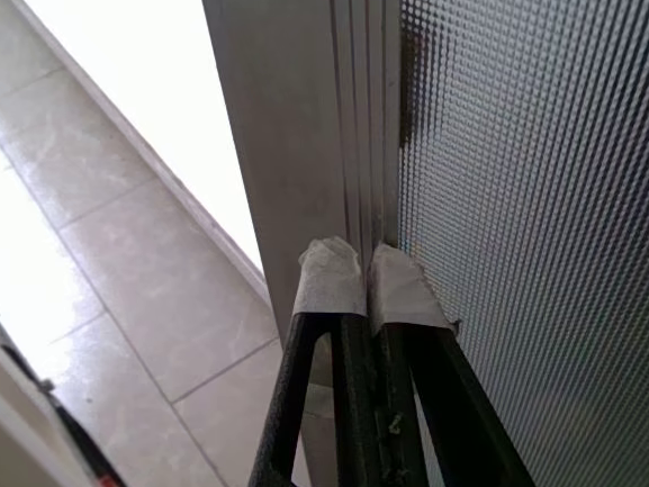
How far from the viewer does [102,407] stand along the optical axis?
147.5 cm

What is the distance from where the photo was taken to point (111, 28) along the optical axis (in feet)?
5.175

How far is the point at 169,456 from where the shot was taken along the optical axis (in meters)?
1.388

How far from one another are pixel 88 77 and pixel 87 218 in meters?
0.473

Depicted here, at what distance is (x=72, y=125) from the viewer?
2.039 m

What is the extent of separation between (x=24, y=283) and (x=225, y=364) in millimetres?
566

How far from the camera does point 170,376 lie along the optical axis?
150.5 centimetres

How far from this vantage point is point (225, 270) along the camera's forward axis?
5.458 feet

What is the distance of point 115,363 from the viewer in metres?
1.537

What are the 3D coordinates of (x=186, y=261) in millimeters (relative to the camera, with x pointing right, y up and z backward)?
(-322, -43, -1691)

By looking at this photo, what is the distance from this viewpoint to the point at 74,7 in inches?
69.54

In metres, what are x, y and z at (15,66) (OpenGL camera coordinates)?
(-0.946, 0.538, -2.240)

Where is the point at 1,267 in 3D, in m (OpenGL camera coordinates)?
(-0.783, -0.057, -1.745)

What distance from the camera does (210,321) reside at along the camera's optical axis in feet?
5.188
